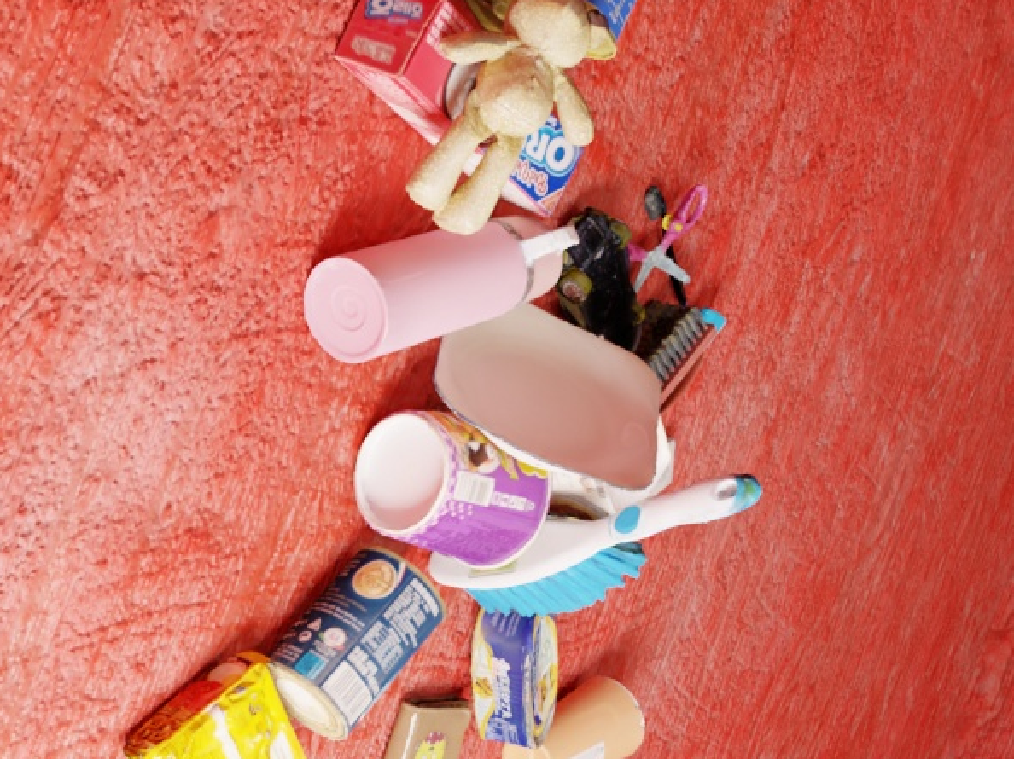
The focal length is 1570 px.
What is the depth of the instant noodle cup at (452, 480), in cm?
105.2
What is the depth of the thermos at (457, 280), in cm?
99.7
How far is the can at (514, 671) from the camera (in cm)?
126.1
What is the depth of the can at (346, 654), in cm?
103.8
